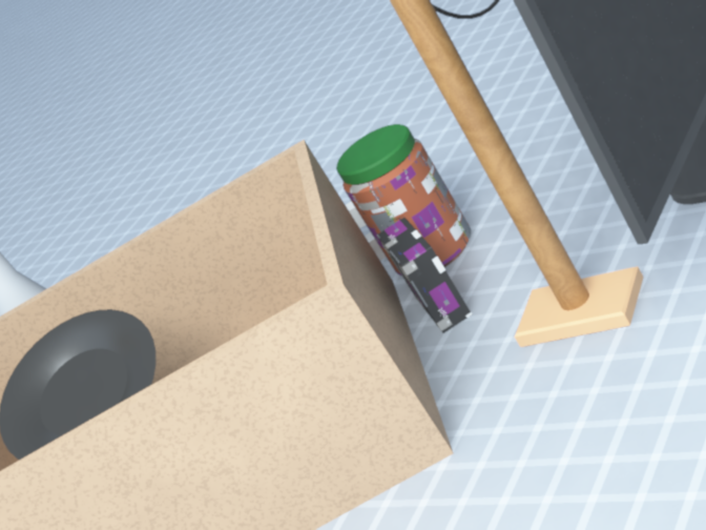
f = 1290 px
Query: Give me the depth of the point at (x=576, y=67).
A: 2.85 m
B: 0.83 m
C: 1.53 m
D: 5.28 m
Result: B
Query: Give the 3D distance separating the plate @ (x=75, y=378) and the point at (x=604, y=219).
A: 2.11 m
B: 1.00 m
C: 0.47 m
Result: C
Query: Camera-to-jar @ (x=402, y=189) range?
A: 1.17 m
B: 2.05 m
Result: A
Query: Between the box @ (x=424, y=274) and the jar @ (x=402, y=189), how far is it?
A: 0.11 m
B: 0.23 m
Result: A
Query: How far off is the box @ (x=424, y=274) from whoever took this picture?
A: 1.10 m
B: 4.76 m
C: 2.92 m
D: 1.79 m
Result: A
